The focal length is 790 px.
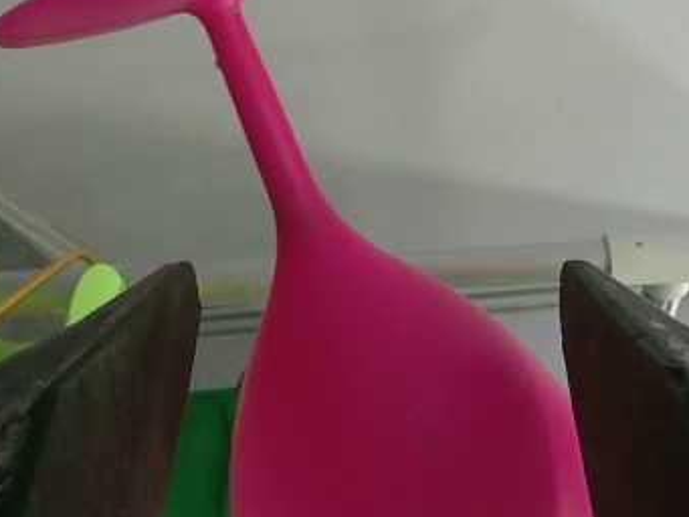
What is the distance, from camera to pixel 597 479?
0.414ft

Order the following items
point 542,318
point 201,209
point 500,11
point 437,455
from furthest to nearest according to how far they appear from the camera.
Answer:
point 542,318 → point 201,209 → point 500,11 → point 437,455

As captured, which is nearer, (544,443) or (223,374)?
(544,443)

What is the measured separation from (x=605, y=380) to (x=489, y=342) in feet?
0.096

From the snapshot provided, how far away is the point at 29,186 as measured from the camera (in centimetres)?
72.5

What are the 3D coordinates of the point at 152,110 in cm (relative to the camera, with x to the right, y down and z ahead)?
(-15.0, -11.6, 61.5)

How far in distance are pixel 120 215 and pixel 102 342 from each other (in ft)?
2.273

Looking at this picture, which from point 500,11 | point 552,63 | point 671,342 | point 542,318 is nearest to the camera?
point 671,342

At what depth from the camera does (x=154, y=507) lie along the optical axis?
12.8cm

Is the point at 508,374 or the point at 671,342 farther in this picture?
the point at 508,374

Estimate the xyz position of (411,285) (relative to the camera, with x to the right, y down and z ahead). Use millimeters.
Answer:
(12, 5, 147)

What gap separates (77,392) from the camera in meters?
0.096

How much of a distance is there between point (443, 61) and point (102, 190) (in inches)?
13.70

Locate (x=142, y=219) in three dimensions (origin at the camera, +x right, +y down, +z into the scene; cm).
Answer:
(-19.6, -3.9, 77.8)

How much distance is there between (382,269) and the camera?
0.483ft

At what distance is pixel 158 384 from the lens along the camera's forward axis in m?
0.129

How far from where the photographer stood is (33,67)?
567 millimetres

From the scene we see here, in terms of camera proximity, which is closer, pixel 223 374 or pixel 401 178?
pixel 401 178

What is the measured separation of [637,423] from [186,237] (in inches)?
29.07

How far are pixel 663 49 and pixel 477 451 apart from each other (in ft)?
1.656

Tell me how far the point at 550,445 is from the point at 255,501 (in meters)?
0.054

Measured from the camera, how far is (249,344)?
998mm

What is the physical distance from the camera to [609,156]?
0.687 metres
